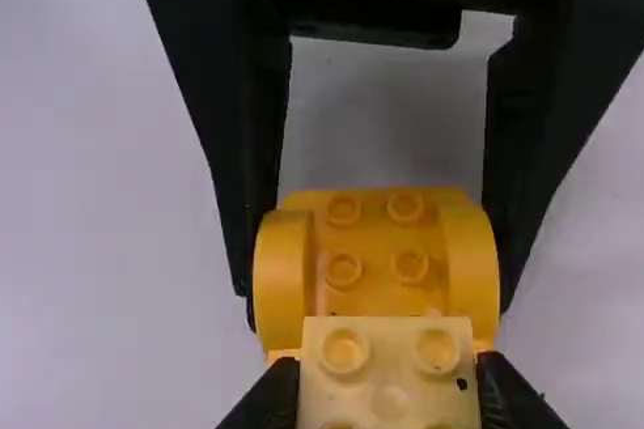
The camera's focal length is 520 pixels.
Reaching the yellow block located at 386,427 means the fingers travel 0.1 centimetres to the left, 0.1 centimetres down and 0.9 centimetres back.
